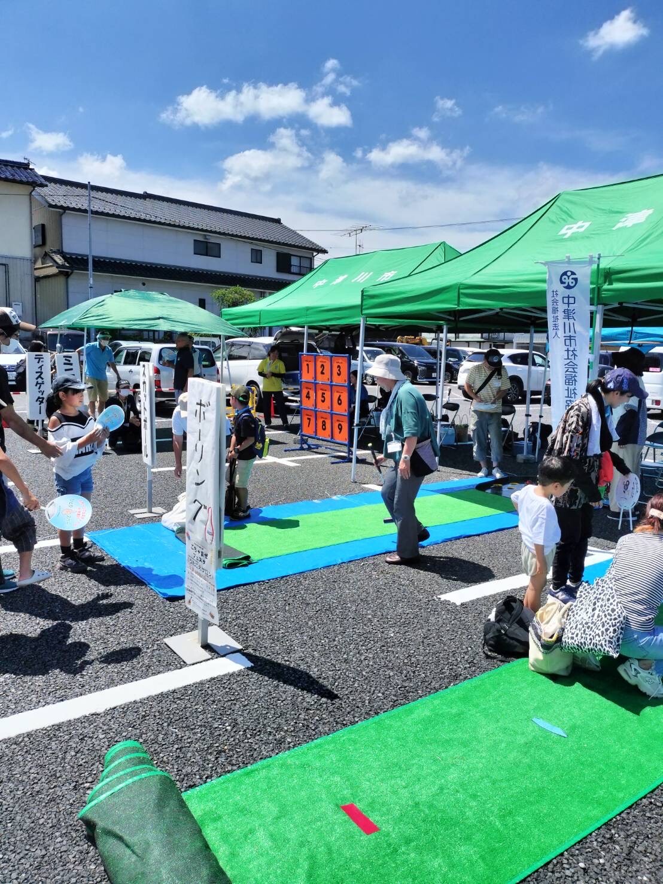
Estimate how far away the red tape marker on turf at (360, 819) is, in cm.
235.7
